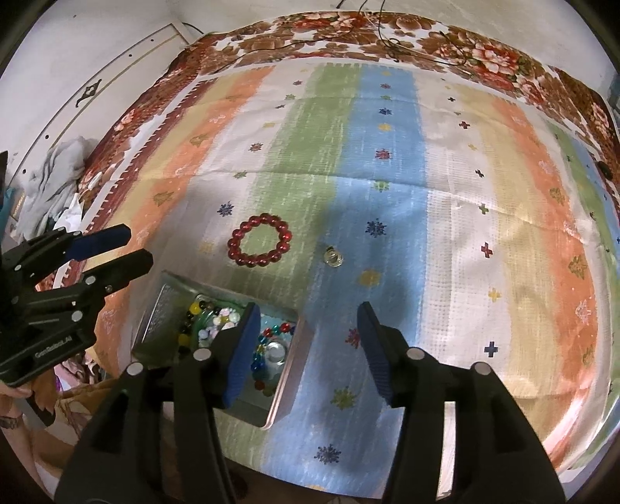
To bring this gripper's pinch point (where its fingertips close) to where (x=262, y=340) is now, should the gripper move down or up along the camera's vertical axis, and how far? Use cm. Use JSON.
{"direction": "down", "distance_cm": 4.9}

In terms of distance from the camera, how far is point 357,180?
283 millimetres

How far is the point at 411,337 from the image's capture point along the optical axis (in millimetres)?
196

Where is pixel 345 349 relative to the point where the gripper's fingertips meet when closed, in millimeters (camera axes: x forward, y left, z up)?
(73, -31, -53)

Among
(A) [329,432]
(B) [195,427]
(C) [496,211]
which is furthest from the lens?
(C) [496,211]

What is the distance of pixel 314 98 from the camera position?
38.4 cm

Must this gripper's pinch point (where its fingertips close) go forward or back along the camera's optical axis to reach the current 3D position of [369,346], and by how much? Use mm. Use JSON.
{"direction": "back", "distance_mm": 31}

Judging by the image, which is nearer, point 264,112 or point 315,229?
point 315,229

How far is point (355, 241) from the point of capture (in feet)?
0.82

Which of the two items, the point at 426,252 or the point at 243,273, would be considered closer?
the point at 426,252

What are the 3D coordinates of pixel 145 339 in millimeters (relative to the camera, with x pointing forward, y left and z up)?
(172, 153, -83)

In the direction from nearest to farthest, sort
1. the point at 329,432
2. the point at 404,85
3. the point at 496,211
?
the point at 329,432
the point at 496,211
the point at 404,85

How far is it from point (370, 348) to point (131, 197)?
1.528ft

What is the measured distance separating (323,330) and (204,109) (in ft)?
1.71

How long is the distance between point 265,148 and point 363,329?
1.019 ft

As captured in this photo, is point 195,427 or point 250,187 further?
point 250,187

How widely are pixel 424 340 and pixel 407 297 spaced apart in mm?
45

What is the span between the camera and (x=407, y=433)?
0.04 metres

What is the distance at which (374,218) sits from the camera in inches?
10.22

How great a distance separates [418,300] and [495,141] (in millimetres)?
328

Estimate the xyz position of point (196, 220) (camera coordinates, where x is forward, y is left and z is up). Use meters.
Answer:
(0.293, 0.153, 0.041)

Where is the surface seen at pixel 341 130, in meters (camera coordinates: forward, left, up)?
(0.328, -0.049, 0.183)

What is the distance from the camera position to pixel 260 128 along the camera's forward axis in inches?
14.22

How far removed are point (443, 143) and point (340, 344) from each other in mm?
312

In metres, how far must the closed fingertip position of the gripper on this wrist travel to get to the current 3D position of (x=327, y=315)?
0.10

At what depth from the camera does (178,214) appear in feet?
0.99

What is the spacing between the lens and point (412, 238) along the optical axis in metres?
0.24
